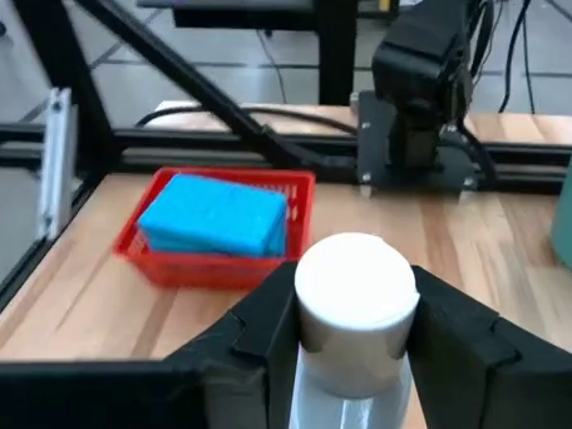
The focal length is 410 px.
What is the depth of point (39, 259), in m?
0.388
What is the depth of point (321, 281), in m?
0.086
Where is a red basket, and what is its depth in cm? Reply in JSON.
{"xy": [171, 270], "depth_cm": 33.5}
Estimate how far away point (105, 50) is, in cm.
303.0
